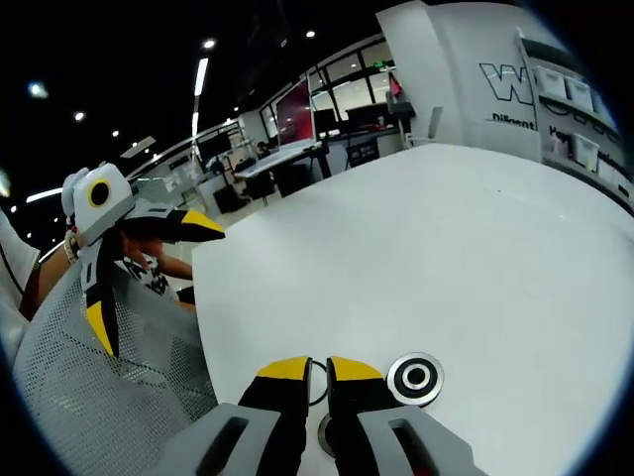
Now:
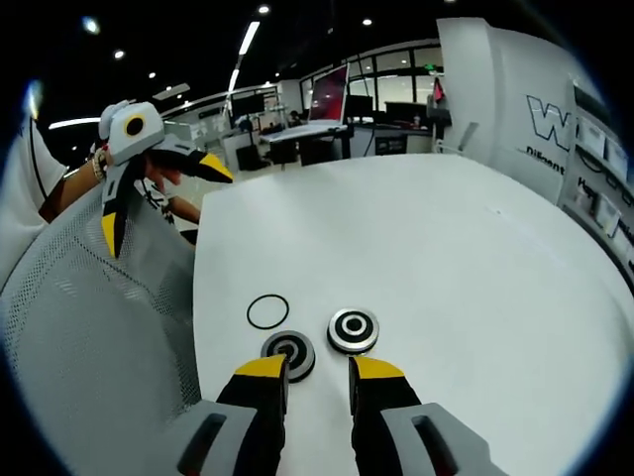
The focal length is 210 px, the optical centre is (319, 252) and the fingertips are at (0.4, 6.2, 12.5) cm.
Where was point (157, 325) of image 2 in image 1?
[175, 407]
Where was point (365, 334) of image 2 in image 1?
[428, 386]
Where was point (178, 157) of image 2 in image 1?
[156, 222]
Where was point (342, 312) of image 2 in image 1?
[400, 362]
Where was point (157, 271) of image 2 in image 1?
[161, 350]
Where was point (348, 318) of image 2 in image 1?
[409, 369]
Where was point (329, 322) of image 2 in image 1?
[387, 374]
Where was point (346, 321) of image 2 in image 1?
[407, 373]
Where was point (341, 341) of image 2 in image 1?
[401, 396]
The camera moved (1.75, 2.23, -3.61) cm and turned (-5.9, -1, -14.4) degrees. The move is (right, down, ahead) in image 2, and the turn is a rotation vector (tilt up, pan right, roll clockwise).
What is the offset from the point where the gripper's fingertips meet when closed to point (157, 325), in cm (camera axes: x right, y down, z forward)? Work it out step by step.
In image 1: (175, 407)
Lens distortion: too large to triangulate
Depth ≈ 16.8 cm
Right of the camera ≈ -17.8 cm
Down from the camera ≈ 8.0 cm
From the fingertips = (right, down, depth) - fingertips = (-17.8, 8.0, 16.8) - (0.4, 6.2, 12.5) = (-18.2, 1.8, 4.3) cm
Would the fingertips close on that exact spot? no
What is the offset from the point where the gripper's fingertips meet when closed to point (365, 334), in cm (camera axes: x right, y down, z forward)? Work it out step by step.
In image 1: (428, 386)
Lens distortion: too large to triangulate
Depth ≈ 15.5 cm
Right of the camera ≈ 3.6 cm
Down from the camera ≈ 6.5 cm
From the fingertips = (right, down, depth) - fingertips = (3.6, 6.5, 15.5) - (0.4, 6.2, 12.5) = (3.2, 0.3, 3.0) cm
Would the fingertips close on that exact spot? no
